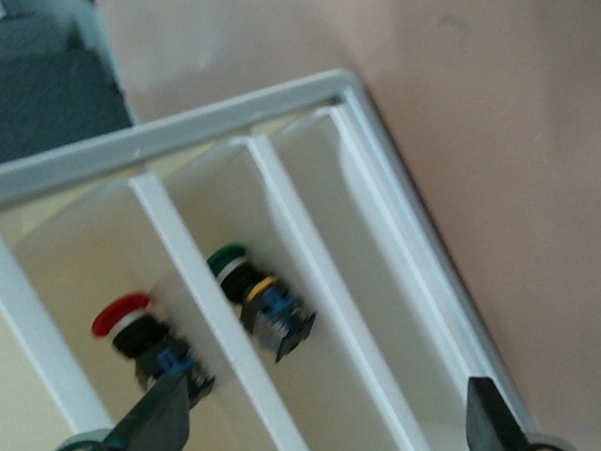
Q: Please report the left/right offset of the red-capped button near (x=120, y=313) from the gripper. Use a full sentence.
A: Compared with the fingertips, the red-capped button near (x=120, y=313) sits off to the side by 13.8 centimetres left.
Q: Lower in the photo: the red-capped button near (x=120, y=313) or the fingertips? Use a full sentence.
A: The fingertips are lower in the photo.
